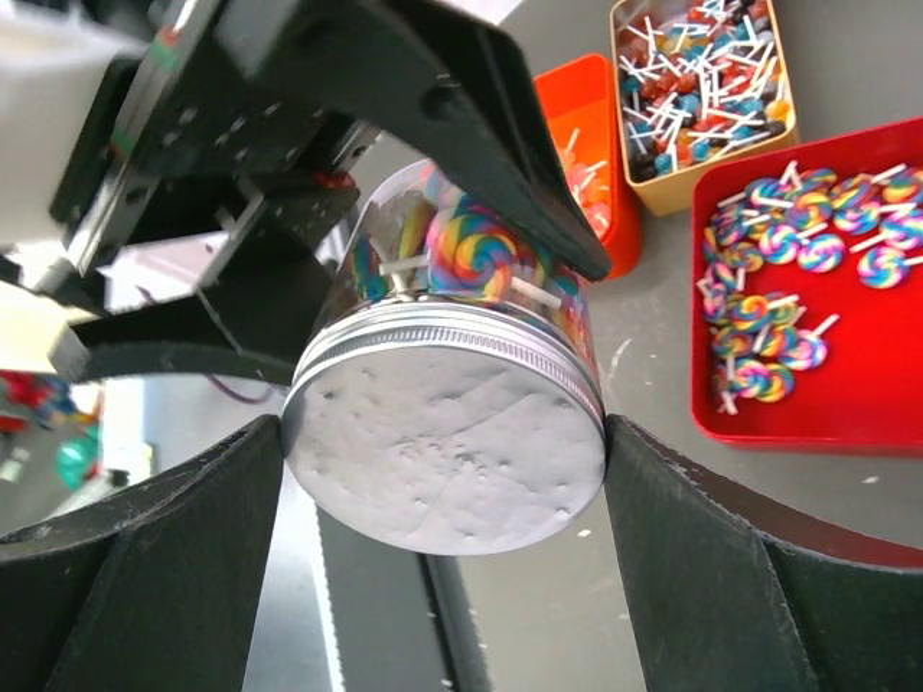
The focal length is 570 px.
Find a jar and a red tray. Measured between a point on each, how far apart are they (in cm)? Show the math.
Jar: pixel (443, 411), depth ≈ 13.3 cm
Red tray: pixel (857, 404), depth ≈ 34.1 cm
Gap across the image ≈ 24.6 cm
Depth gap = 34.1 - 13.3 = 20.8 cm
Total distance = √(gap across the image² + depth gap²) = √(24.6² + 20.8²) = 32.2 cm
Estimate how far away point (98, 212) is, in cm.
13.2
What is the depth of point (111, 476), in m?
0.842
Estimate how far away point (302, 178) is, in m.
0.183
